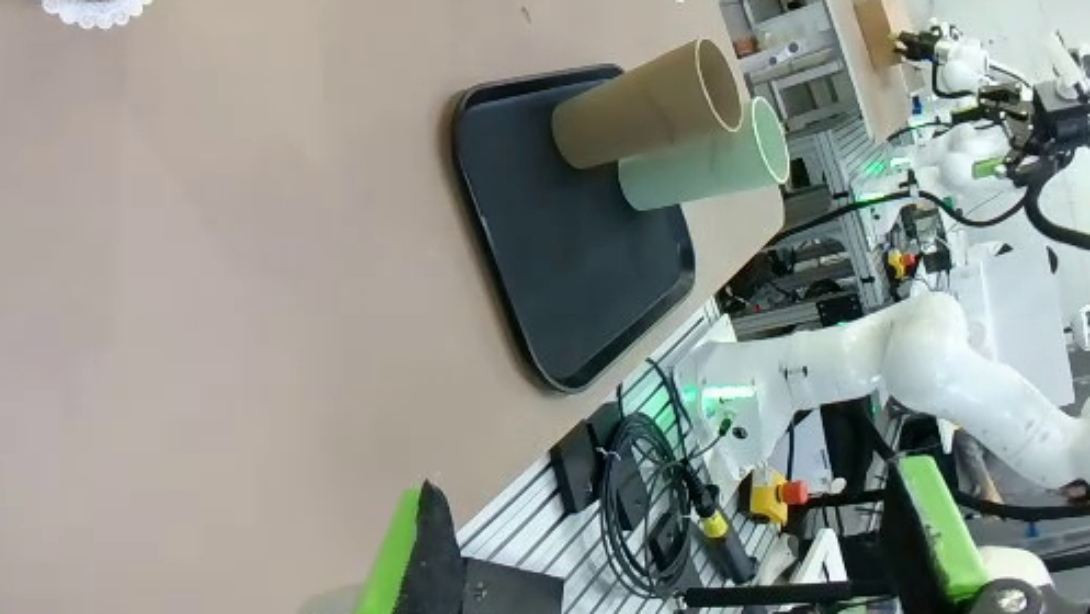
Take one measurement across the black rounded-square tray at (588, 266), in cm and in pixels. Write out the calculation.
True size ~ 26.2 cm
Edges: (526, 79), (624, 347)
Apparent size = sqrt((624 - 526)**2 + (347 - 79)**2) = 285 px
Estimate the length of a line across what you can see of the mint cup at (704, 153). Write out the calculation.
True size ~ 16.9 cm
Edges: (620, 171), (783, 138)
Apparent size = sqrt((783 - 620)**2 + (171 - 138)**2) = 166 px
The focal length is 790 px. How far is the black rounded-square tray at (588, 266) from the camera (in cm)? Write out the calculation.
Distance = focal length * true size / apparent size = 790 * 26.2 / 285 = 72.6 cm
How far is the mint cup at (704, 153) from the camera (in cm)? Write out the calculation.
Distance = focal length * true size / apparent size = 790 * 16.9 / 166 = 80.4 cm
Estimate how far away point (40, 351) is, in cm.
30.5
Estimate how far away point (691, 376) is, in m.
1.165
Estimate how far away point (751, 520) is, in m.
1.227
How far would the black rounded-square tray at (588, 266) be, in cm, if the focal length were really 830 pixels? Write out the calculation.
Distance = focal length * true size / apparent size = 830 * 26.2 / 285 = 76.3 cm
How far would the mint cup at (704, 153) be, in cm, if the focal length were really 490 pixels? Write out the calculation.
Distance = focal length * true size / apparent size = 490 * 16.9 / 166 = 49.9 cm
